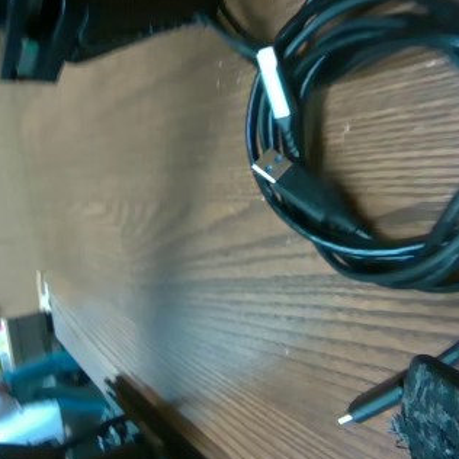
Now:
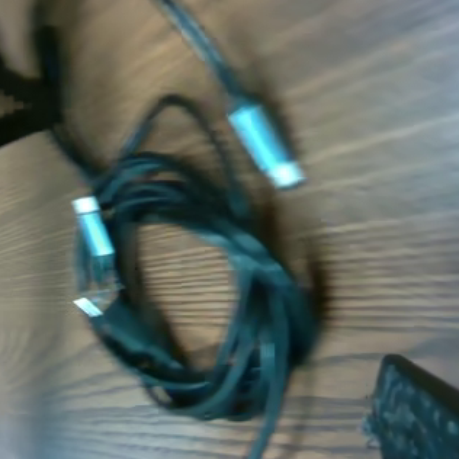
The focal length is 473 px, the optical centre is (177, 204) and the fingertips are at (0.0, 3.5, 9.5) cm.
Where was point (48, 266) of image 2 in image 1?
[186, 140]
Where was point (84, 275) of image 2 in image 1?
[253, 143]
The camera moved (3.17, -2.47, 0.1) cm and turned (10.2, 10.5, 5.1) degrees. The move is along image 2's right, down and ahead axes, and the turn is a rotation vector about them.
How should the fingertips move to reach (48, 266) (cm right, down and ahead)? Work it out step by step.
Match in image 1: (186, 140)
Lens distortion: small
Corrected for the turn = (186, 140) rotated by (-10.2, -10.5, -5.1) degrees = (97, 228)
Disparity in x = 97 - 48 = 49 px
Pixels from centre = 97 - 177 = -80 px
Depth = (focal length * move right - pixels from centre * move ahead) / disparity = (473 * 3.17 - (-80) * 0.1) / 49 = (1499.41 - (-8)) / 49 = 1507.41 / 49 = 30.8 cm
Right of the camera = (x - centre x) * depth / focal length = (48 - 177) * 30.8 / 473 = -8.4 cm
Down from the camera = (y - centre y) * depth / focal length = (266 - 204) * 30.8 / 473 = 4.0 cm
From the fingertips = (right, down, depth) - fingertips = (-8.4, 4.0, 30.8) - (0.0, 3.5, 9.5) = (-8.4, 0.5, 21.3) cm
Between the fingers? no
